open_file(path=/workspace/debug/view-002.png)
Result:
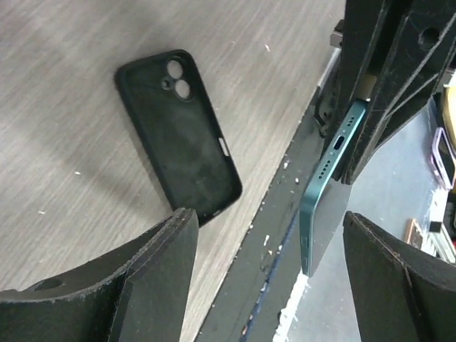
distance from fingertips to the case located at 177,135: 19.2 centimeters
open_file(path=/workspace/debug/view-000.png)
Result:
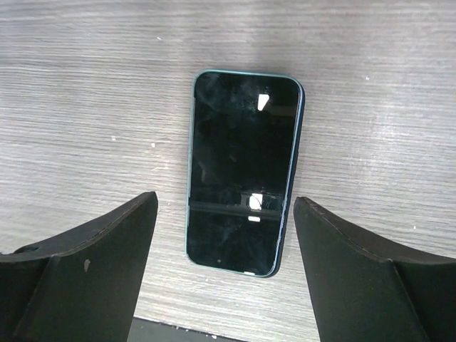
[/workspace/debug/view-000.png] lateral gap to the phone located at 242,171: 1.2 centimeters to the right
